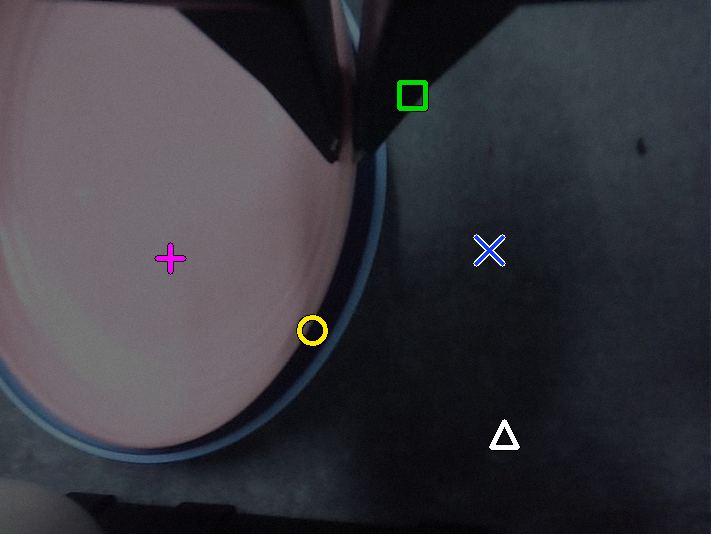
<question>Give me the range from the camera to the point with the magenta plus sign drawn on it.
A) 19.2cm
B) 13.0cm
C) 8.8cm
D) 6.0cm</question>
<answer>A</answer>
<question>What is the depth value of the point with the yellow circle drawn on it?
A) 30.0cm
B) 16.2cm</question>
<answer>B</answer>
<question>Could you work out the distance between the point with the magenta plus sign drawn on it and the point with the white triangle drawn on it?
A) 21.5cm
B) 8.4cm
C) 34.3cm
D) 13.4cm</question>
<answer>D</answer>
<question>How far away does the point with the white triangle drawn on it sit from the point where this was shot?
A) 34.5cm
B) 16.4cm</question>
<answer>B</answer>
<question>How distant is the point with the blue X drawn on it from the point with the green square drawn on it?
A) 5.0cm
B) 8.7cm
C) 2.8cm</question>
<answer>B</answer>
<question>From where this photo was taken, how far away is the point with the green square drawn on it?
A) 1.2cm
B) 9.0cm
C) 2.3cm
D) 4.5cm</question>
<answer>B</answer>
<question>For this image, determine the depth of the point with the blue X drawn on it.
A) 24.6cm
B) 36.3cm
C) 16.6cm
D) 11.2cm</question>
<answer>C</answer>
